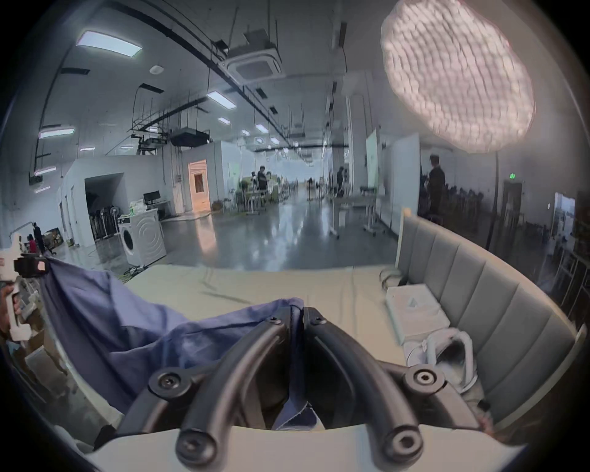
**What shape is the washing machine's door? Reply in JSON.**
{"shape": "round"}

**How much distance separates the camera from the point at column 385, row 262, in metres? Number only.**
2.10

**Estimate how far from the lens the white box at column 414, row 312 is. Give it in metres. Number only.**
0.54

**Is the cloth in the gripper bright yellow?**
No, the cloth is bluish-purple.

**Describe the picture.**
A dark gripper holds a bluish-purple cloth over a bed with a padded headboard, in a large open room with a shiny floor, a washing machine and people in the background.

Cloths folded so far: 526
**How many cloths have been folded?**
526 cloths

